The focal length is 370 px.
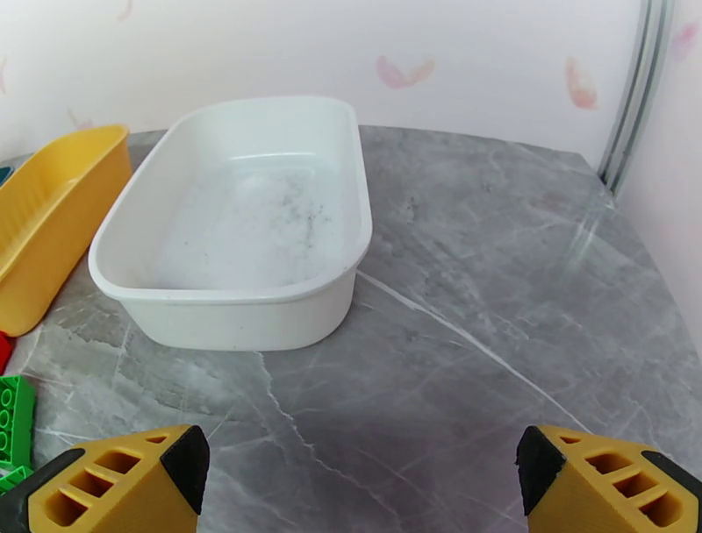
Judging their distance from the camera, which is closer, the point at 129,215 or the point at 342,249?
the point at 129,215

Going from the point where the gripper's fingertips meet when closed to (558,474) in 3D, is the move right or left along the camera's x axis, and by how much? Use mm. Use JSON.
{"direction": "right", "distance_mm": 46}

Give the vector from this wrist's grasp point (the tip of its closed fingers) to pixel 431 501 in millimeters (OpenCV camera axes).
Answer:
(31, 62, 58)

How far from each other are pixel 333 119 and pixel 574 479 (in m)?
0.32

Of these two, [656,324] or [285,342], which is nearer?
[285,342]

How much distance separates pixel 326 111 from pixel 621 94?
15.23 inches

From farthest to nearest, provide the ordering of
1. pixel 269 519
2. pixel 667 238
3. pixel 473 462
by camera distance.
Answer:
pixel 667 238 > pixel 473 462 > pixel 269 519

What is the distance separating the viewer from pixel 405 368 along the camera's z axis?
0.20m

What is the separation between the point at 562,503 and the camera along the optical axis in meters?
0.07

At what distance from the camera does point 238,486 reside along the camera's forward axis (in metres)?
0.15

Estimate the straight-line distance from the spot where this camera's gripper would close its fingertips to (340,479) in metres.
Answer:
0.09

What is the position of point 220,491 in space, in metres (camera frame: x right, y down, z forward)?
(-0.068, 0.108, 0.145)

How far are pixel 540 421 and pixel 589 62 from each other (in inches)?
16.31

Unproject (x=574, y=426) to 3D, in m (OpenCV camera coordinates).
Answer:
(0.124, 0.091, 0.171)

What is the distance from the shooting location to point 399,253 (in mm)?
267

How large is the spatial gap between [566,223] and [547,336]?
14.4 centimetres

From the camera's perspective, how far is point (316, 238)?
0.27 metres

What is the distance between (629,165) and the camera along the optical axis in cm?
37.3

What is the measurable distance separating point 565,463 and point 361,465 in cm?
11.6

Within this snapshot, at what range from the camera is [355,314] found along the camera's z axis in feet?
0.75

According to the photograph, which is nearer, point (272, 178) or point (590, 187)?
point (272, 178)

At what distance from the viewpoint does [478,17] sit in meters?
0.32

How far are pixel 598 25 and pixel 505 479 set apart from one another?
1.555 ft

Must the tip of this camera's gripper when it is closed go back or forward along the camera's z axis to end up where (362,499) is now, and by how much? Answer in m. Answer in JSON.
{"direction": "forward", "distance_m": 0.059}

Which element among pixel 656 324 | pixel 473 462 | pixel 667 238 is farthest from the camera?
pixel 667 238

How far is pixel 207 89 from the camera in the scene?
1.297 ft

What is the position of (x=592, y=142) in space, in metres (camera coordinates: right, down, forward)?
(0.316, -0.171, 0.405)
